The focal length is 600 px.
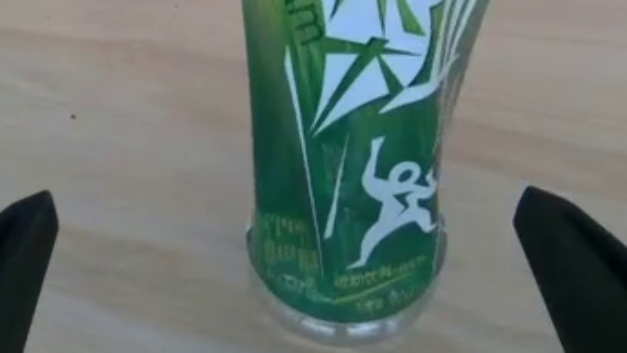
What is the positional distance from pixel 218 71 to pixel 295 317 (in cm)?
17.8

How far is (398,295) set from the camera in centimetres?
19.2

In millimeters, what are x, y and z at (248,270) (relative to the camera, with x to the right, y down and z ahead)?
(-27, 38, 237)

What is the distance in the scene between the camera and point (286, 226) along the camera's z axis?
173 mm

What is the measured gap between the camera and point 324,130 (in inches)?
5.55

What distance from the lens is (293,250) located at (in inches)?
6.97

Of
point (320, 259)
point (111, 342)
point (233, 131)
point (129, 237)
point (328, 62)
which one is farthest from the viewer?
point (233, 131)

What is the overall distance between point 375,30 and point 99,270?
0.17m

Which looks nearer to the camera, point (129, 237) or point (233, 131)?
point (129, 237)

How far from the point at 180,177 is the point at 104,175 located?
3.8 cm

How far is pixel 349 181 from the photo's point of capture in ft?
0.49

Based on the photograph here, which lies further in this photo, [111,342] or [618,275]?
[111,342]

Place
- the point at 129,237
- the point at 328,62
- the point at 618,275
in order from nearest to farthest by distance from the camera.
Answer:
the point at 618,275 < the point at 328,62 < the point at 129,237

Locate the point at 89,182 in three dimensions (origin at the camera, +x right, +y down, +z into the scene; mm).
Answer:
(-107, 3, 275)

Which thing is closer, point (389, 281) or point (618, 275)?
point (618, 275)

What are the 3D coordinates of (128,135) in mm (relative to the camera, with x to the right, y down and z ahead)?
(-97, -21, 303)

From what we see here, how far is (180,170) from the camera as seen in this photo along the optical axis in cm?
28.3

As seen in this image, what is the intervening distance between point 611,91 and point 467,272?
0.16 m

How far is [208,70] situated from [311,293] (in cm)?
20.1

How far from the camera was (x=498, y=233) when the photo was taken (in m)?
0.26

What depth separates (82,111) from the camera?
319 mm

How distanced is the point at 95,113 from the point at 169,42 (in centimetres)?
8.0

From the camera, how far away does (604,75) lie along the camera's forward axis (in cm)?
34.9
